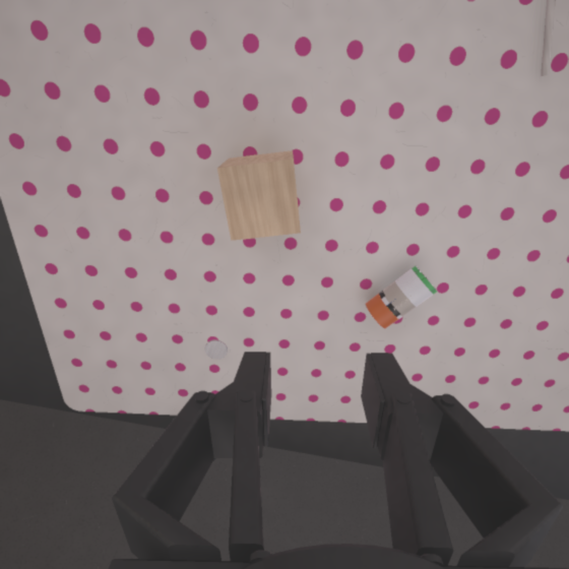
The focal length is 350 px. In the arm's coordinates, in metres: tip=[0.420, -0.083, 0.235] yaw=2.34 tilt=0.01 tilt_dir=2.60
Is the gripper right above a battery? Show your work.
Battery: at (400, 297)
Where the gripper would land: (302, 251)
Error right in the image ≈ 0.075 m
Error up in the image ≈ -0.028 m
Image right, in the arm's axes = (cos(yaw), sin(yaw)) = (cos(2.34), sin(2.34)) = (-0.696, 0.718)
Image up, in the arm's axes = (-sin(yaw), cos(yaw)) = (-0.718, -0.696)
Move = error right × image right + error up × image up = 0.075 × (-0.696, 0.718) + (-0.028) × (-0.718, -0.696) = (-0.032, 0.073) m
New position = tip + move = (0.420, -0.083) + (-0.032, 0.073) = (0.388, -0.010) m
Distance to move = √((-0.032)² + 0.073²) = 0.080 m
Lined up (within 0.02 m)? 0.080 ≥ 0.02, so no
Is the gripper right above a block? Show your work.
Block: at (260, 195)
Where the gripper would land: (302, 251)
Error right in the image ≈ -0.028 m
Error up in the image ≈ 0.054 m
Image right, in the arm's axes = (cos(yaw), sin(yaw)) = (cos(2.34), sin(2.34)) = (-0.696, 0.718)
Image up, in the arm's axes = (-sin(yaw), cos(yaw)) = (-0.718, -0.696)
Move = error right × image right + error up × image up = -0.028 × (-0.696, 0.718) + 0.054 × (-0.718, -0.696) = (-0.019, -0.058) m
New position = tip + move = (0.420, -0.083) + (-0.019, -0.058) = (0.401, -0.141) m
Distance to move = √((-0.019)² + (-0.058)²) = 0.061 m
Lined up (within 0.02 m)? 0.061 ≥ 0.02, so no
